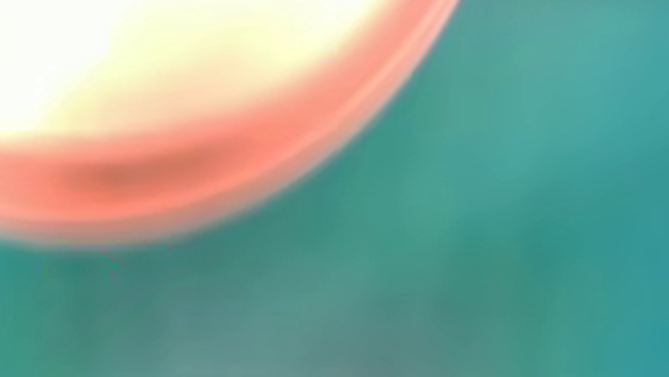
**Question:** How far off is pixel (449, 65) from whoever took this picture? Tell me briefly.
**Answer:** Along the camera's viewing axis, pixel (449, 65) is 18.5 centimetres out.

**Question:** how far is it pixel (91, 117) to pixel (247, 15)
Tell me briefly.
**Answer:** Measured in 3D, the distance from pixel (91, 117) to pixel (247, 15) is 4.4 centimetres.

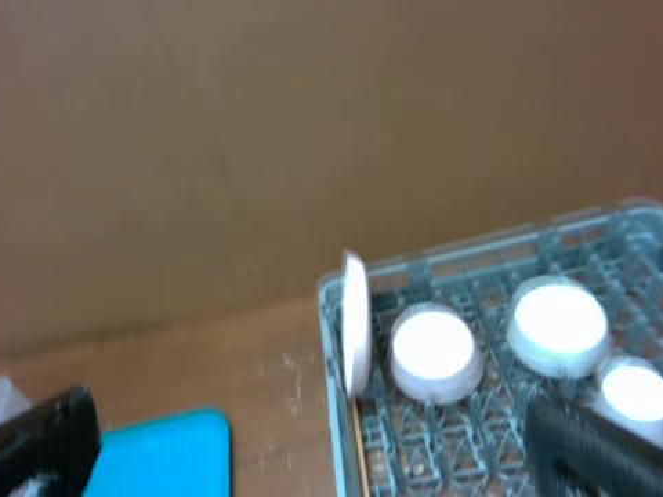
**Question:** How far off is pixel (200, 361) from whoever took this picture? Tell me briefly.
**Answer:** Along the camera's viewing axis, pixel (200, 361) is 76.0 centimetres out.

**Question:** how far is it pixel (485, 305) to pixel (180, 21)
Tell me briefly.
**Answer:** Measured in 3D, the distance from pixel (485, 305) to pixel (180, 21) is 56.0 centimetres.

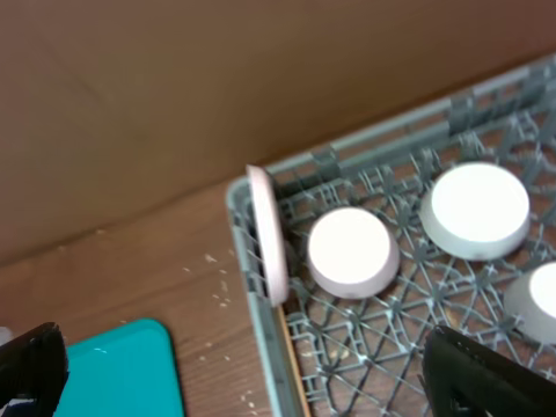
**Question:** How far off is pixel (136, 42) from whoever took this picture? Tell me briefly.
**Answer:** Along the camera's viewing axis, pixel (136, 42) is 39.5 centimetres out.

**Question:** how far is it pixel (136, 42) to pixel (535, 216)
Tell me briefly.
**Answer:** Measured in 3D, the distance from pixel (136, 42) to pixel (535, 216) is 52.5 centimetres.

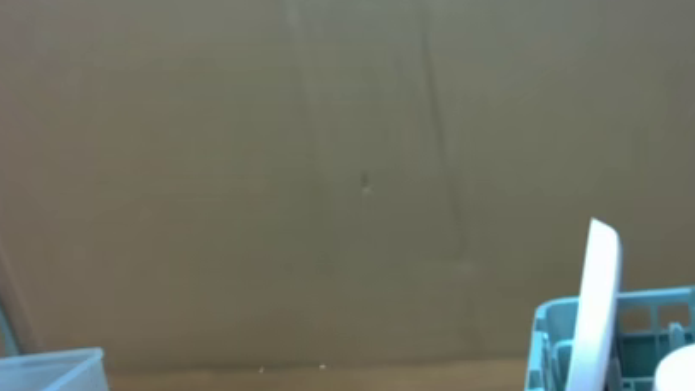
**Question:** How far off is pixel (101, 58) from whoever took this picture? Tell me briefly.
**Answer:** Along the camera's viewing axis, pixel (101, 58) is 75.8 centimetres out.

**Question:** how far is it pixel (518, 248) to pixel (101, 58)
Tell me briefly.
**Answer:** Measured in 3D, the distance from pixel (518, 248) to pixel (101, 58) is 58.5 centimetres.

